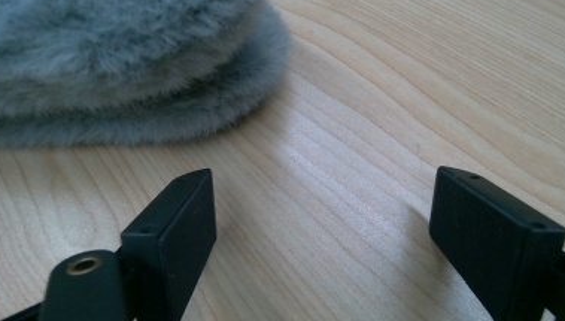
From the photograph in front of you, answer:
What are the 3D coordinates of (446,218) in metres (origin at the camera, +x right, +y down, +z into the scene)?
(0.042, 0.015, 0.080)

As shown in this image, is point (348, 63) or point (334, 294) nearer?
point (334, 294)

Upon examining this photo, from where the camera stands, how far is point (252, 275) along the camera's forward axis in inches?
3.85

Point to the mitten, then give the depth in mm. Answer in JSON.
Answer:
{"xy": [115, 54], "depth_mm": 101}

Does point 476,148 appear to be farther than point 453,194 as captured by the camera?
Yes

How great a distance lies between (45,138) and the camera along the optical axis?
124 millimetres

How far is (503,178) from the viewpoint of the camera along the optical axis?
0.111 m

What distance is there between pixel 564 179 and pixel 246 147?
11.4 centimetres

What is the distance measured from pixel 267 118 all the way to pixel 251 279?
6.1cm

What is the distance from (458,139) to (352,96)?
4.4cm

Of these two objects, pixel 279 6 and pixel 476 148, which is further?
pixel 279 6

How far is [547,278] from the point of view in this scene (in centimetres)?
5.6

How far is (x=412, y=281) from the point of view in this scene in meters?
0.095

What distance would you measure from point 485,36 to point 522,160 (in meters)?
0.068

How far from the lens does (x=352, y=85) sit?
0.136 meters

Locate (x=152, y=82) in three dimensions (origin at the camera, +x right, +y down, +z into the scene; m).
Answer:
(-0.042, -0.025, 0.108)

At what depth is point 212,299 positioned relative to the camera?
0.095m

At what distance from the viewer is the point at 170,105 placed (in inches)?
4.66
